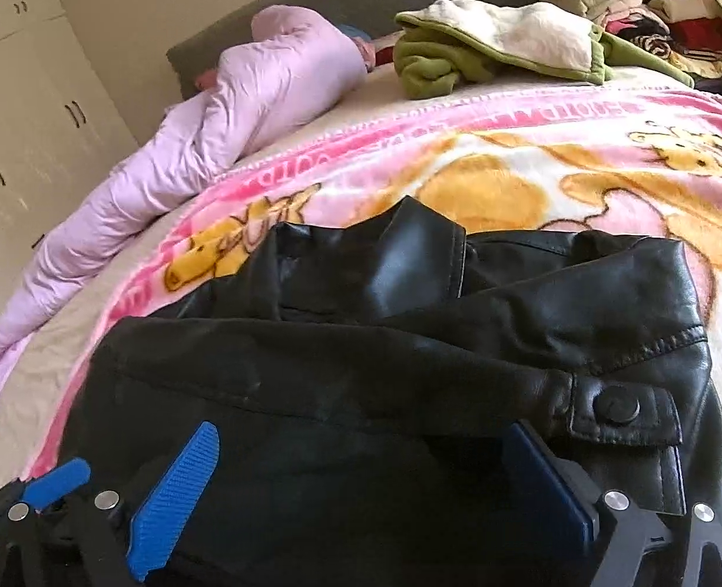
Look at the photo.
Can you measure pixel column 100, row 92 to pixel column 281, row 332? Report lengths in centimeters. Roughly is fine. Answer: The distance is about 298 cm.
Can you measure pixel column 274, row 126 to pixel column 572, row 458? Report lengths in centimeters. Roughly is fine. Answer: The distance is about 89 cm.
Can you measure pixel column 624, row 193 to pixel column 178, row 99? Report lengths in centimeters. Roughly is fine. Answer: The distance is about 261 cm.
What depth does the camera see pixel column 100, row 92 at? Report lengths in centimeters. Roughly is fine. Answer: Pixel column 100, row 92 sits about 188 cm away.
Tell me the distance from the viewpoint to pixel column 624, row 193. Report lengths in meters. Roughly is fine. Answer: Somewhere near 0.25 m.
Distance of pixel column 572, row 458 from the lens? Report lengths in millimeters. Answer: It's about 92 mm away.
